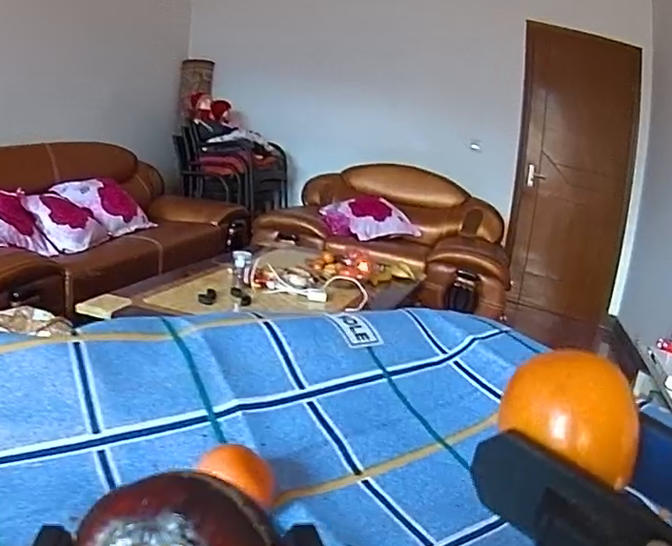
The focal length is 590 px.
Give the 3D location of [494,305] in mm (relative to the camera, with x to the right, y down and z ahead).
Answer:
(917, 152, 3283)

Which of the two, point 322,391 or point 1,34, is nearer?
point 322,391

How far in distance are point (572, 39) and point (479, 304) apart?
2.232m

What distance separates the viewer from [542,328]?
149.10 inches

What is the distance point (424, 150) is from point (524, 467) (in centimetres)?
424.7

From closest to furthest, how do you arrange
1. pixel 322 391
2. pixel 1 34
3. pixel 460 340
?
pixel 322 391, pixel 460 340, pixel 1 34

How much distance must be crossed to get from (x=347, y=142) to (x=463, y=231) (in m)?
1.163

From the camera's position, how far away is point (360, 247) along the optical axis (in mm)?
3242

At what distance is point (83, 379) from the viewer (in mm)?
349

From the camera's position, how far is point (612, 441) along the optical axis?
113 millimetres

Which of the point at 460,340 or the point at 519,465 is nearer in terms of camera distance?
the point at 519,465

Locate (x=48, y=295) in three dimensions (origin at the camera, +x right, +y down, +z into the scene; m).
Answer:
(-1.088, 0.063, 2.034)

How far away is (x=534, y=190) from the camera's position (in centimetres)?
414.7

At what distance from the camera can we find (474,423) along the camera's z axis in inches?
17.26

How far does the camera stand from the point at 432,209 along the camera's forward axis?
377.9cm

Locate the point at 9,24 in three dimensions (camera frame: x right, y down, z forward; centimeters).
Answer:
(-167.0, -149.3, 268.5)

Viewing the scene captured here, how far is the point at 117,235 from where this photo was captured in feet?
9.056

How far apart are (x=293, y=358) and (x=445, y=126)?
3981 millimetres

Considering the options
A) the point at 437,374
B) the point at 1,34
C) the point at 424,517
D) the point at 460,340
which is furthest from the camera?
the point at 1,34

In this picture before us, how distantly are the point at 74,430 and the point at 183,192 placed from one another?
3982mm

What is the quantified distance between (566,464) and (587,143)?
14.518 ft

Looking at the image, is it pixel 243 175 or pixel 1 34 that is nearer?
pixel 1 34

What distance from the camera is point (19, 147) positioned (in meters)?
2.696
